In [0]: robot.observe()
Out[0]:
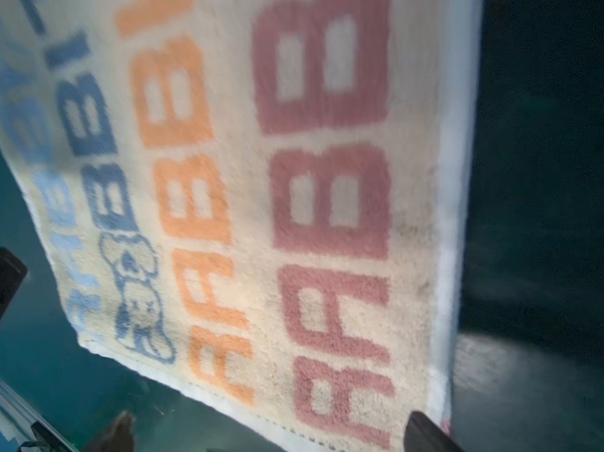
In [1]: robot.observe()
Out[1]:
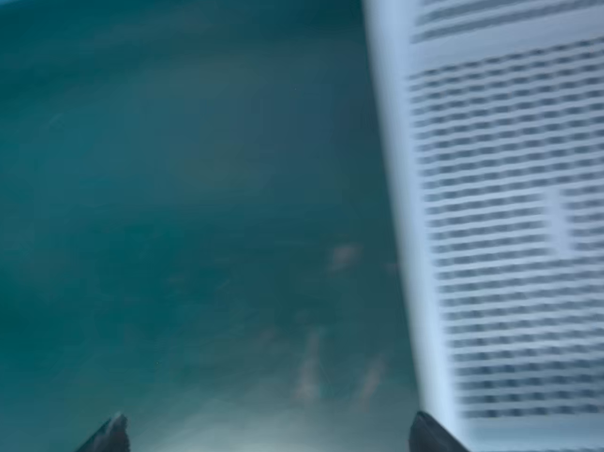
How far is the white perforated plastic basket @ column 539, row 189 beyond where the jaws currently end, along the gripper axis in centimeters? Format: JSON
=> {"answer_cm": 16.9}
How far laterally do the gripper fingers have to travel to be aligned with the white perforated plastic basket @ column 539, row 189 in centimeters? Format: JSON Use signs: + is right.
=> {"right_cm": 21.2}
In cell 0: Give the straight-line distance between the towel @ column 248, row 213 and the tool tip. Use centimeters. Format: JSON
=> {"answer_cm": 7.4}
